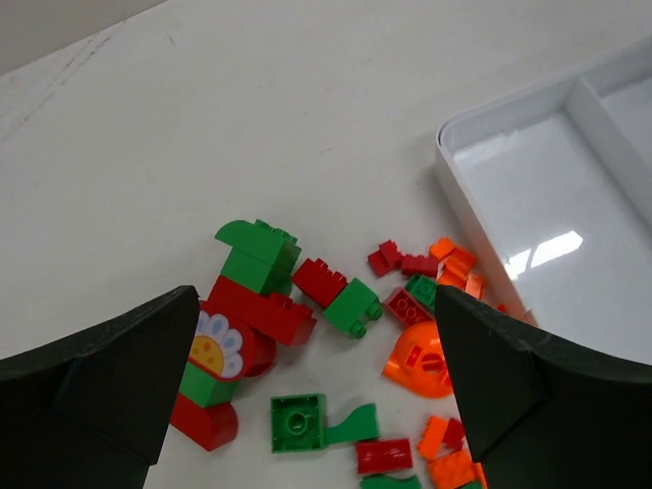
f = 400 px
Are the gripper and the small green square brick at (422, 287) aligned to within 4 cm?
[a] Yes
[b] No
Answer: b
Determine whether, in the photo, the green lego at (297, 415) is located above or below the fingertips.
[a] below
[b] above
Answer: a
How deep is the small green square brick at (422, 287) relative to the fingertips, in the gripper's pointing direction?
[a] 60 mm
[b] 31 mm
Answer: a
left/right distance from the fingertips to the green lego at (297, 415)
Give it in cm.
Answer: Left: 1.3 cm
